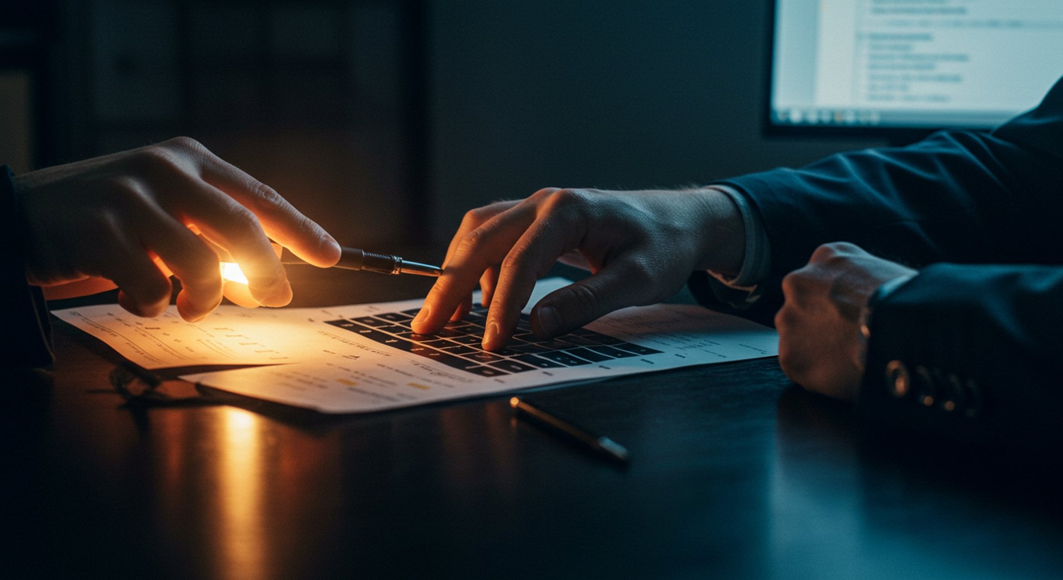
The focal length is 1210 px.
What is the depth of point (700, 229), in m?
0.825
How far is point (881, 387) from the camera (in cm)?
59.6
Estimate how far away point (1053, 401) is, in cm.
55.0
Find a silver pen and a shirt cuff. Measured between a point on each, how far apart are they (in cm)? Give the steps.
Silver pen: pixel (374, 262), depth ≈ 79.6 cm
Shirt cuff: pixel (751, 261), depth ≈ 83.7 cm
Offset in the image plane ≈ 25.4 cm
Depth offset = 83.7 − 79.6 = 4.1 cm
Straight-line distance = √(offset in the image plane² + depth offset²) = √(25.4² + 4.1²) = 25.7 cm
